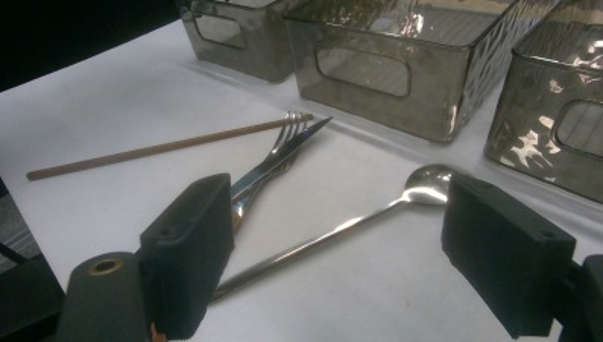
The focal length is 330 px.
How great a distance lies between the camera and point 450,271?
0.18m

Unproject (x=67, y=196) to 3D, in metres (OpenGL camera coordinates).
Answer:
(-0.189, -0.021, -0.268)

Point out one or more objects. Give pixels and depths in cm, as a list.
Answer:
- steel spoon (344, 230): 20.4 cm
- knife (310, 131): 26.2 cm
- fork (287, 133): 28.4 cm

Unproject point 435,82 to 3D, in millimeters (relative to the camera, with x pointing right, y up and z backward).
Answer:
(87, 57, -213)

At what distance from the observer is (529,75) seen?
0.569 ft

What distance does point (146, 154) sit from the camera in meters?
0.29

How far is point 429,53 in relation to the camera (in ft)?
0.67

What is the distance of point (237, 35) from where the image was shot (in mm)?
335

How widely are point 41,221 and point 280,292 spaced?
200 mm

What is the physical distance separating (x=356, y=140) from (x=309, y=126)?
1.54 inches

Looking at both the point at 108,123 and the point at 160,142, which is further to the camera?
the point at 108,123

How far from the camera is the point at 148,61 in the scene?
0.44 meters

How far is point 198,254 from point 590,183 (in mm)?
217

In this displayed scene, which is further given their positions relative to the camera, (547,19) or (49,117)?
(49,117)

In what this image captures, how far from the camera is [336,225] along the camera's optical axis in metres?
0.21

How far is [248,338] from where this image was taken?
168mm

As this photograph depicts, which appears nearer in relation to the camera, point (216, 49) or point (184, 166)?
point (184, 166)

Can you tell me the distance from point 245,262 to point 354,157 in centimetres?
11.1
